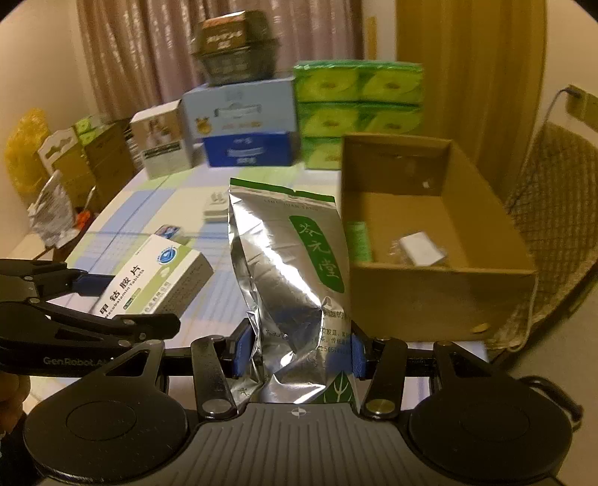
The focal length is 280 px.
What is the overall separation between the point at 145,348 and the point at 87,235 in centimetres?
65.6

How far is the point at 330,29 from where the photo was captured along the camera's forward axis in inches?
42.28

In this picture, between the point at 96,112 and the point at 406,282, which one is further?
the point at 96,112

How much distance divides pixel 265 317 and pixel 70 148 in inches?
65.74

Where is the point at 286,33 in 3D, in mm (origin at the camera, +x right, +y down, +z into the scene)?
(-61, -1195, 1132)

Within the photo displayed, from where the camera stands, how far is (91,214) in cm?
103.9

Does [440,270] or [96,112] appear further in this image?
[96,112]

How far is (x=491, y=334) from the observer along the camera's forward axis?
11.04 inches

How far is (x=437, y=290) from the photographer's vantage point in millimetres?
238

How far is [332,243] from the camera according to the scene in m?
0.142

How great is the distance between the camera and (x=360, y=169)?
0.508 meters

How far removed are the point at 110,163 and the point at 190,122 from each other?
0.905m

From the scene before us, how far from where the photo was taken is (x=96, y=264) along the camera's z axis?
1.510 ft

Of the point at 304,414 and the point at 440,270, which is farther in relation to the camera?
the point at 440,270

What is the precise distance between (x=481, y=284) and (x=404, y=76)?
1.428 ft

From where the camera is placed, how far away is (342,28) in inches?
41.55

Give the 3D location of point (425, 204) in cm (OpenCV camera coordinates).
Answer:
(25.0, -10.6, 50.3)
